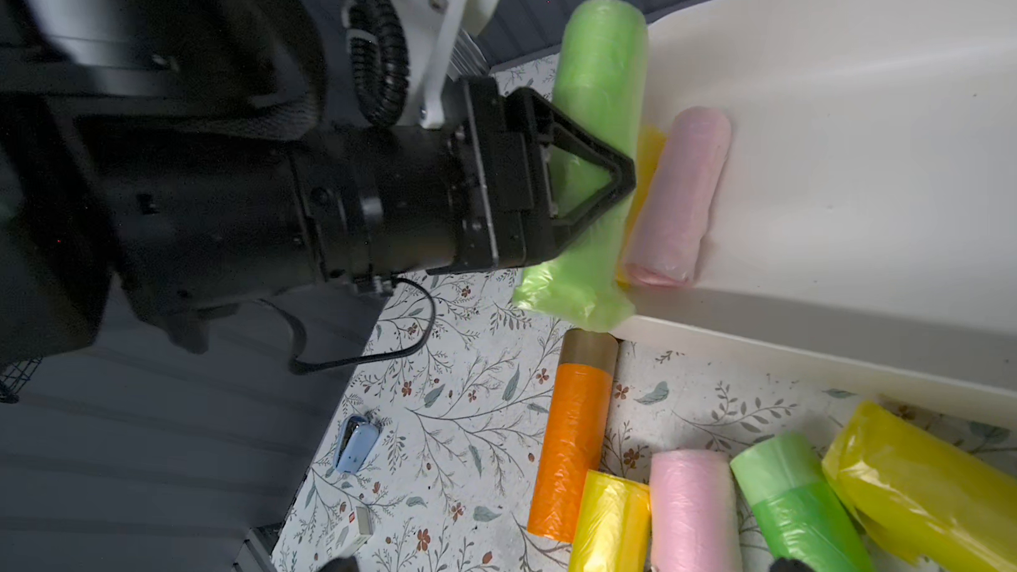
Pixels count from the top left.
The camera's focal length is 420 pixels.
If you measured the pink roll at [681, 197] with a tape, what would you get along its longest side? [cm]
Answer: About 14.3 cm
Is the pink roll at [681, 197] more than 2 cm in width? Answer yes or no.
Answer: Yes
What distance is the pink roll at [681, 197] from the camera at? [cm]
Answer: About 31.7 cm
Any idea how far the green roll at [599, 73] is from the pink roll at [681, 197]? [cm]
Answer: About 12.8 cm
